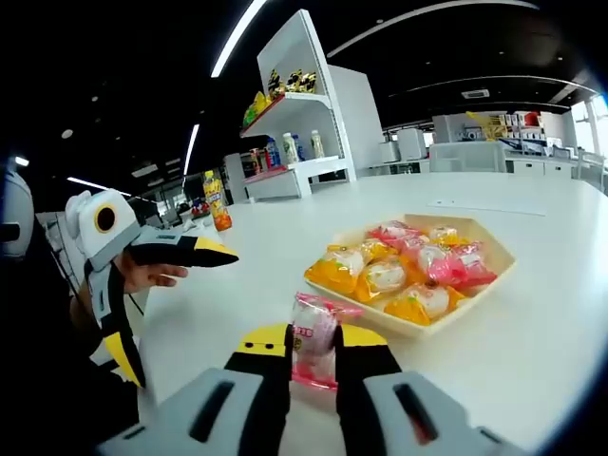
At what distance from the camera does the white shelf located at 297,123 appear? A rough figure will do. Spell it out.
forty-six inches
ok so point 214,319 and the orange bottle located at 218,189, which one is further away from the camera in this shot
the orange bottle located at 218,189
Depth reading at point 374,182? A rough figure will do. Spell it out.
thirty-six inches
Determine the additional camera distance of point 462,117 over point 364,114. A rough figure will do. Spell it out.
sixty inches
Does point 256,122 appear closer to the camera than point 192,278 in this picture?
no
